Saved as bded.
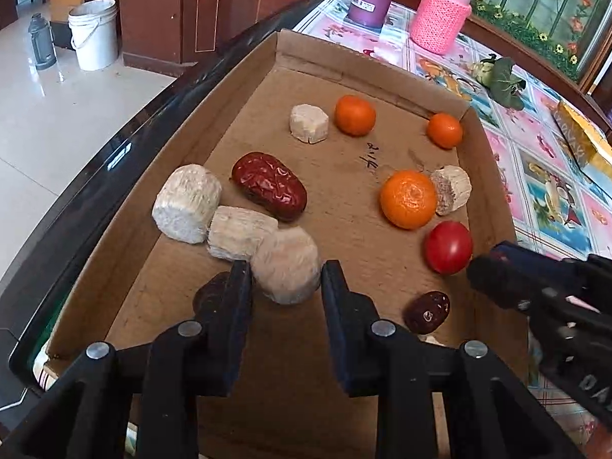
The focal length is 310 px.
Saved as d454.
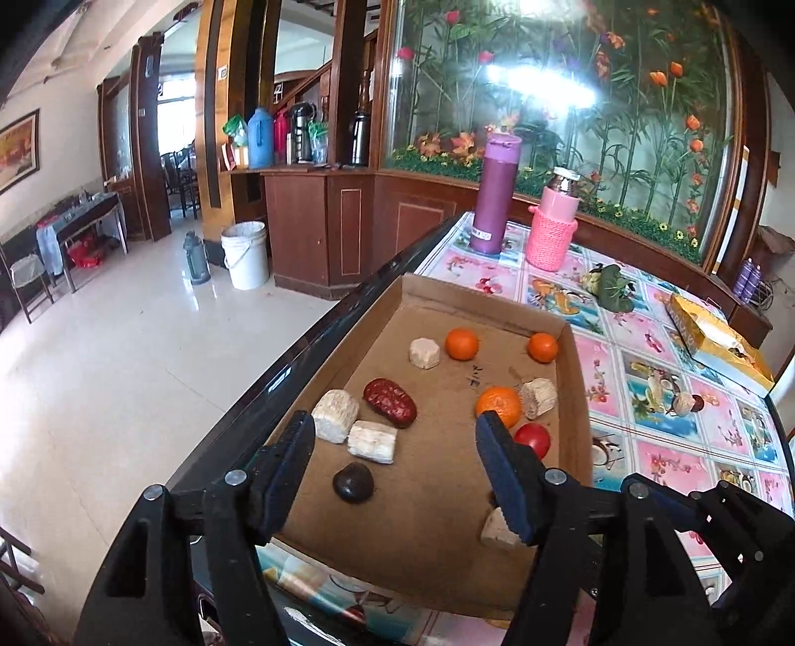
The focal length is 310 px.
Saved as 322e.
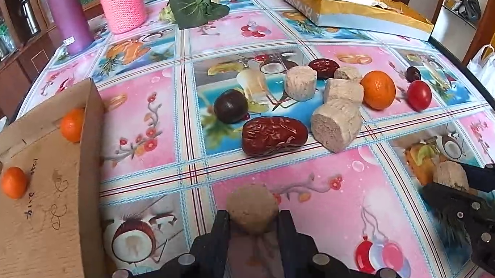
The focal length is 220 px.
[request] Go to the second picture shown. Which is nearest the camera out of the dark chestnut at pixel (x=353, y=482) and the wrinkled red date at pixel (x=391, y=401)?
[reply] The dark chestnut.
